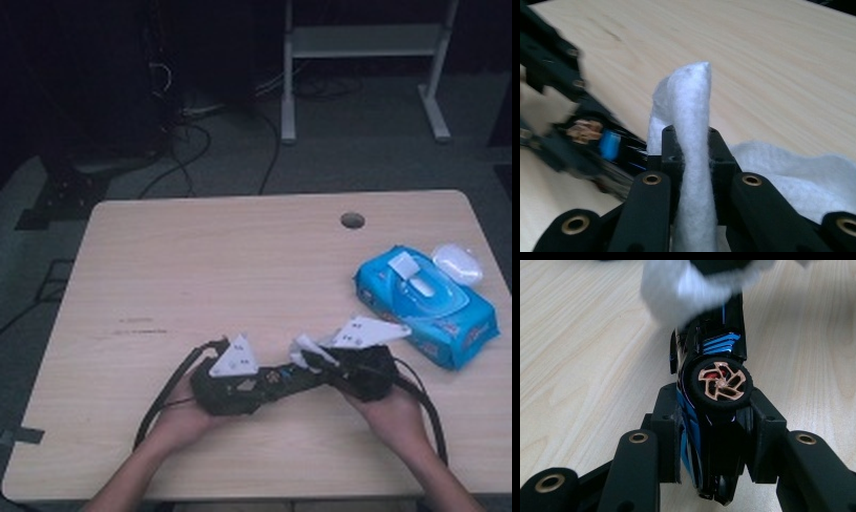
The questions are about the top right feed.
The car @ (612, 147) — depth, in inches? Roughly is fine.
5 inches
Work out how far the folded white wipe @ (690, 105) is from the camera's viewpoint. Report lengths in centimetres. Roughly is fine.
9 centimetres
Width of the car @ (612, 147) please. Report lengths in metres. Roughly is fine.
0.01 metres
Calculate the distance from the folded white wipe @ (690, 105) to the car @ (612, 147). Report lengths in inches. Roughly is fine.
2 inches
